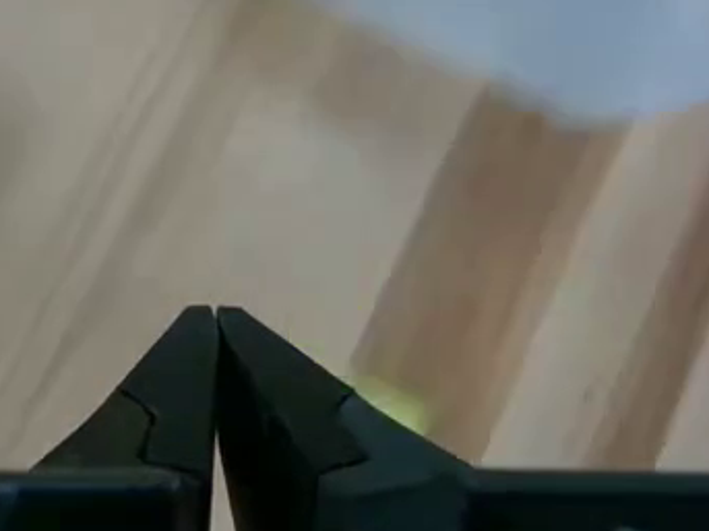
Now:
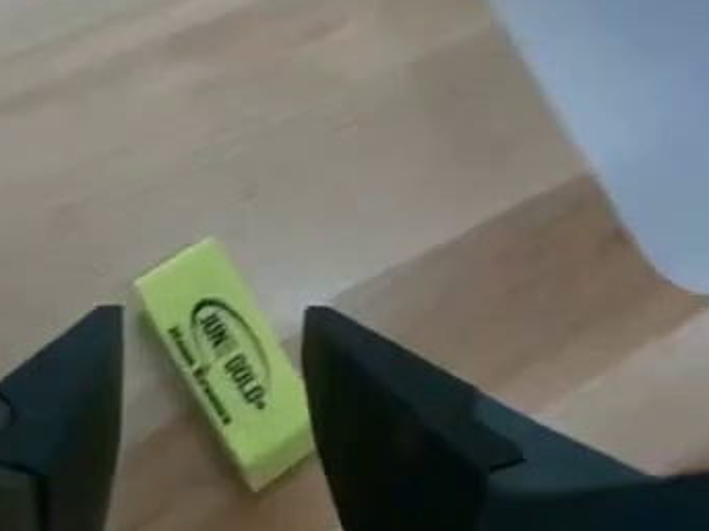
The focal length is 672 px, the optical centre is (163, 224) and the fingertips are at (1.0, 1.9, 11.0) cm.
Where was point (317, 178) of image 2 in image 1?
[299, 241]
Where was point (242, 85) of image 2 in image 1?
[202, 214]
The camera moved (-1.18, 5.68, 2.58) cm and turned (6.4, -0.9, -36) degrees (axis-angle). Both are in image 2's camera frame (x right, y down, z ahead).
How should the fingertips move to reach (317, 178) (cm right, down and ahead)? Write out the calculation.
Match in image 1: (299, 241)
Lens distortion: small
With the camera's turn undone = (299, 241) rotated by (-6.4, 0.9, 36) degrees = (252, 394)
Shift in y = 394 - 178 = 216 px
Pixels from centre = 394 - 224 = 170 px
Depth = (focal length * move down - pixels from centre * move ahead) / shift = (672 * 5.68 - 170 * 2.58) / 216 = (3816.96 - 438.6) / 216 = 3378.36 / 216 = 15.6 cm
Right of the camera = (x - centre x) * depth / focal length = (317 - 163) * 15.6 / 672 = 3.6 cm
Down from the camera = (y - centre y) * depth / focal length = (178 - 224) * 15.6 / 672 = -1.1 cm
Offset = (right, down, depth) - fingertips = (3.6, -1.1, 15.6) - (1.0, 1.9, 11.0) = (2.6, -3.0, 4.6) cm
Between the fingers? no
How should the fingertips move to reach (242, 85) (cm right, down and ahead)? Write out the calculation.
Match in image 1: (202, 214)
Lens distortion: small
With the camera's turn undone = (202, 214) rotated by (-6.4, 0.9, 36) degrees = (188, 313)
Shift in y = 313 - 85 = 228 px
Pixels from centre = 313 - 224 = 89 px
Depth = (focal length * move down - pixels from centre * move ahead) / shift = (672 * 5.68 - 89 * 2.58) / 228 = (3816.96 - 229.62) / 228 = 3587.34 / 228 = 15.7 cm
Right of the camera = (x - centre x) * depth / focal length = (242 - 163) * 15.7 / 672 = 1.8 cm
Down from the camera = (y - centre y) * depth / focal length = (85 - 224) * 15.7 / 672 = -3.2 cm
Offset = (right, down, depth) - fingertips = (1.8, -3.2, 15.7) - (1.0, 1.9, 11.0) = (0.8, -5.1, 4.7) cm
Between the fingers? no
